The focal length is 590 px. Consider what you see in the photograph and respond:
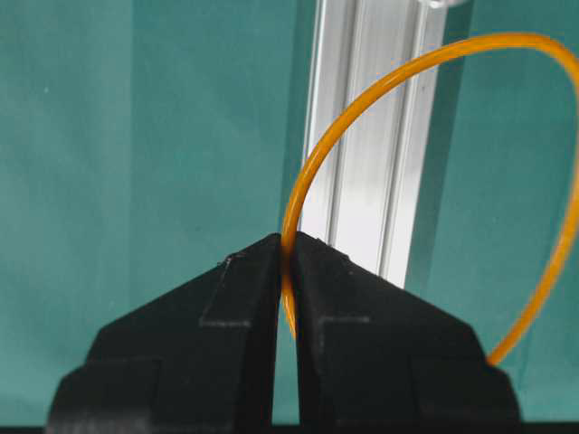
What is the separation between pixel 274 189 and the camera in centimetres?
32.9

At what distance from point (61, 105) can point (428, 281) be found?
0.231 metres

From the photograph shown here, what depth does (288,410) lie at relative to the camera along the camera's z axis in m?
0.386

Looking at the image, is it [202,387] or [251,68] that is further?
[251,68]

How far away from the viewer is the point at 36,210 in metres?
0.321

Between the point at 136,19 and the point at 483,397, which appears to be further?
the point at 136,19

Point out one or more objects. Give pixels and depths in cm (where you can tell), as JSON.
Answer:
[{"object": "rail", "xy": [370, 182], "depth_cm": 30.2}, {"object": "rubber", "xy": [361, 104]}]

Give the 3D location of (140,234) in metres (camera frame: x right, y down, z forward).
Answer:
(-0.082, 0.005, 0.333)

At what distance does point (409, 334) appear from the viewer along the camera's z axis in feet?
0.268

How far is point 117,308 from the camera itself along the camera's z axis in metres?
0.350

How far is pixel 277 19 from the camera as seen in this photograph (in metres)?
0.293

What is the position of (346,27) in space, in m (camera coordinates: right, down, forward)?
(0.028, -0.092, 0.272)

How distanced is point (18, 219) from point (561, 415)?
1.212ft

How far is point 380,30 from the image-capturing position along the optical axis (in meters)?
0.273

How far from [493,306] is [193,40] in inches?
9.45

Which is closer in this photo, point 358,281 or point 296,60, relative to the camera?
point 358,281

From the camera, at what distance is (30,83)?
0.296 metres

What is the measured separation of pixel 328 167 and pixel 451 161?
0.079 meters
